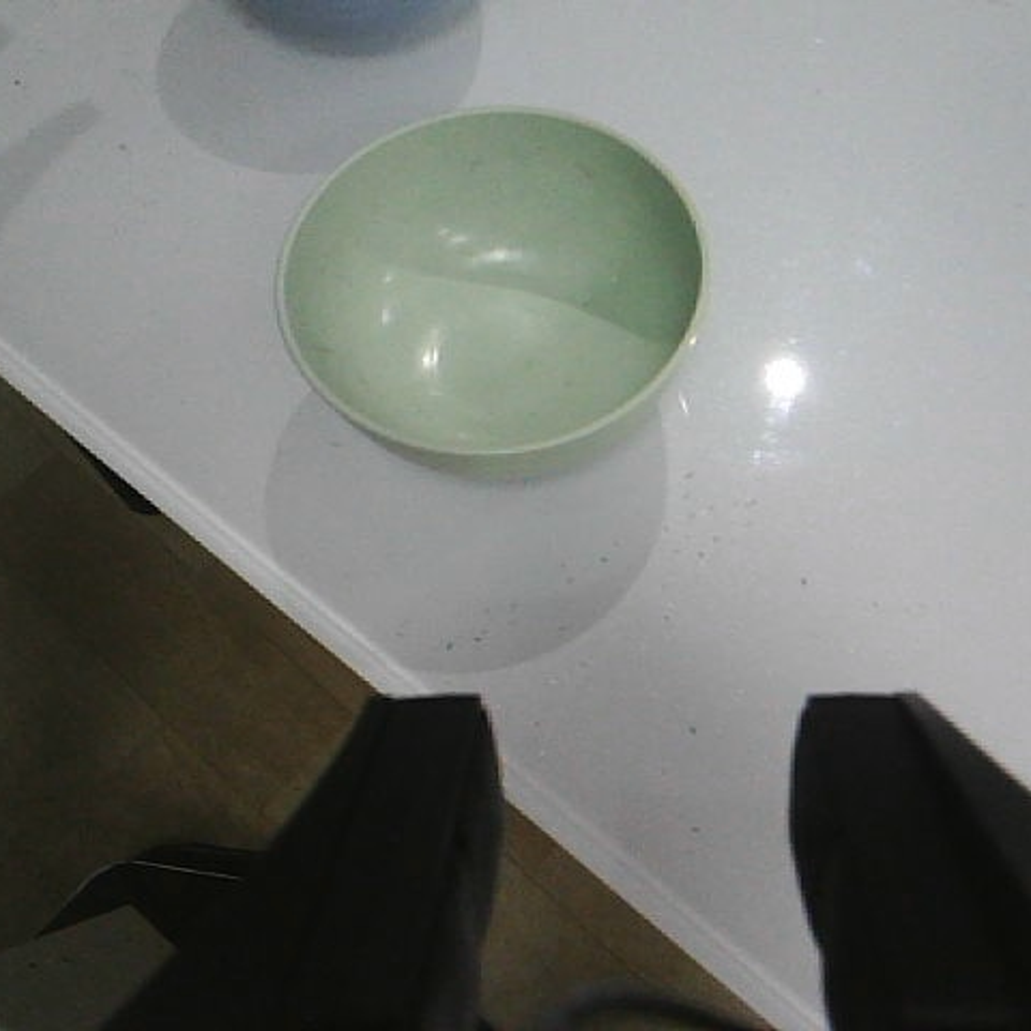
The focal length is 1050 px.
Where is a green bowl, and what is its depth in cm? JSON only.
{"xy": [490, 278], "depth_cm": 37.9}
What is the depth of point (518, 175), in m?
0.366
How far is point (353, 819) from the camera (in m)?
0.089
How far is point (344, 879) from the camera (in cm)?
8.2
